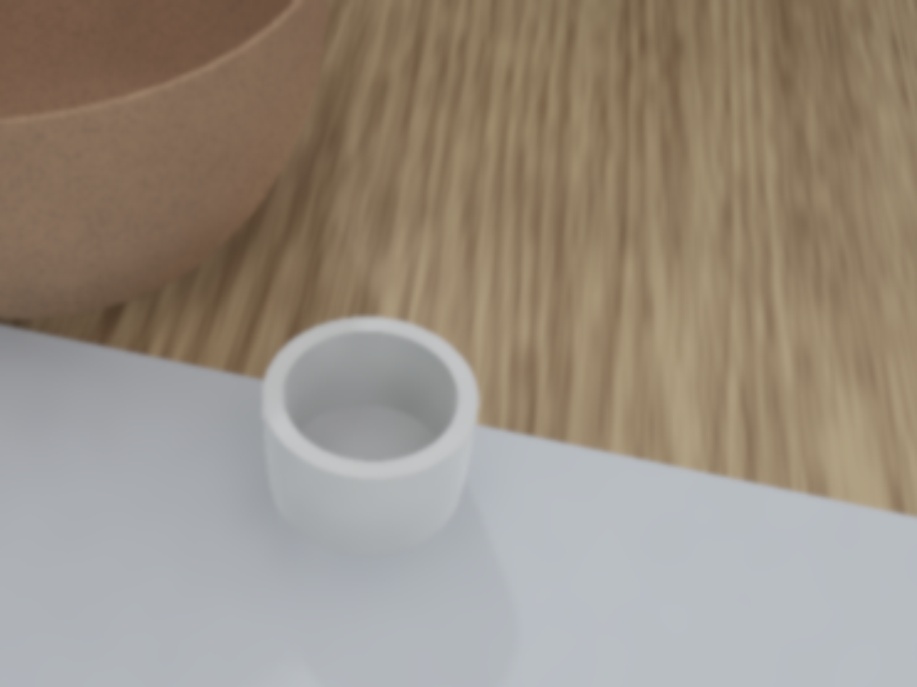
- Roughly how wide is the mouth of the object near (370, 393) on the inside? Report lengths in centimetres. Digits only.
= 4.4
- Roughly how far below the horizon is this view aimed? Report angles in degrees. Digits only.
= 45
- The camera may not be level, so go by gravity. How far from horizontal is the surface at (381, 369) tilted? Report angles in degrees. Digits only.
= 89
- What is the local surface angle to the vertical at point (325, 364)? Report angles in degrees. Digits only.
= 1
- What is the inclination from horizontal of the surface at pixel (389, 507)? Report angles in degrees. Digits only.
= 89
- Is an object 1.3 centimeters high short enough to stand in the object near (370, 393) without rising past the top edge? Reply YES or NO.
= YES
